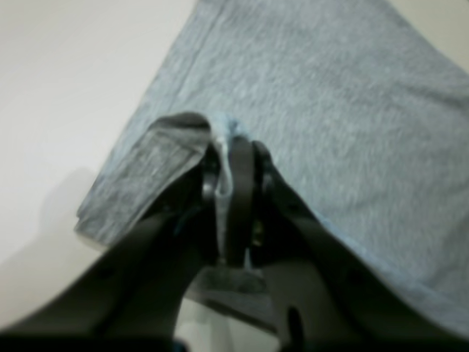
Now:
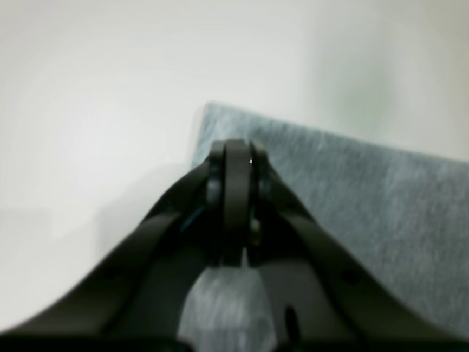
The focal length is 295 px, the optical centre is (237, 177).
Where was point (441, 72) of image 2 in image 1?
[303, 21]
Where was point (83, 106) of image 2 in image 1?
out of view
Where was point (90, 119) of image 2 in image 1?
out of view
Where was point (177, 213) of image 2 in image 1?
on the gripper
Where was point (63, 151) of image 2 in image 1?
out of view
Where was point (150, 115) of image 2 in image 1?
out of view
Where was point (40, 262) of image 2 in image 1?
out of view
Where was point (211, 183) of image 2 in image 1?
on the gripper
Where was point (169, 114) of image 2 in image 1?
out of view
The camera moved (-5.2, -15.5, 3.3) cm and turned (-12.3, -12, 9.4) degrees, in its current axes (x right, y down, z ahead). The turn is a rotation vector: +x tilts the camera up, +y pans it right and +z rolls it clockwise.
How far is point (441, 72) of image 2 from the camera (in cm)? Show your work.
In image 1: (303, 21)
Lens distortion: small
With the camera's turn undone = (303, 21) rotated by (12.3, 12, -9.4) degrees = (350, -105)
Shift in y = -105 - 72 = -177 px
Pixels from centre = -105 - 177 = -282 px
Depth = (focal length * move down - pixels from centre * move ahead) / shift = (295 * (-15.5) - (-282) * 3.3) / (-177) = (-4572.5 - (-930.6)) / (-177) = -3641.9 / (-177) = 20.6 cm
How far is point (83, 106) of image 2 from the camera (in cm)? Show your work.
In image 1: out of view, so can't triangulate
Estimated depth ≈ 15.0 cm
